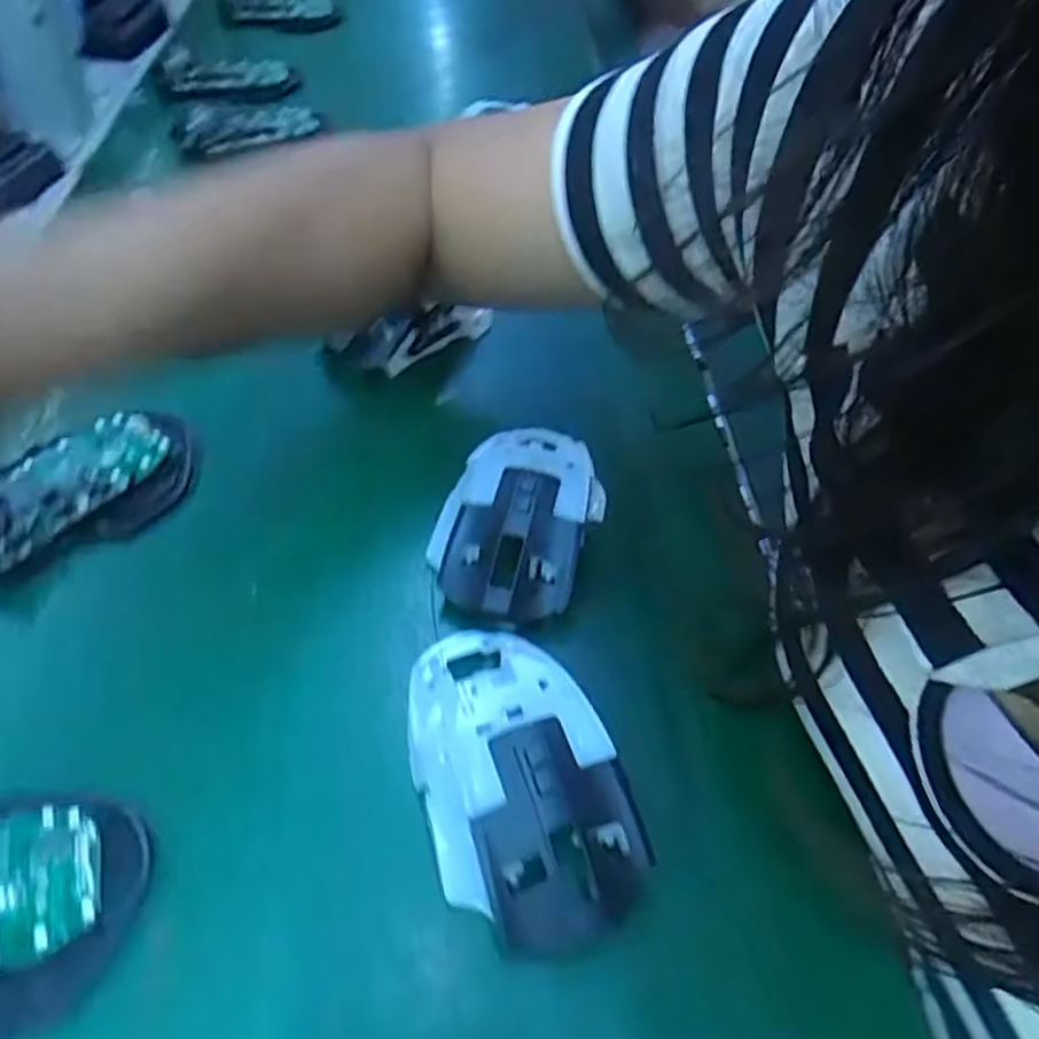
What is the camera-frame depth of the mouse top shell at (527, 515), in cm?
35.2
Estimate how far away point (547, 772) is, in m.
0.255
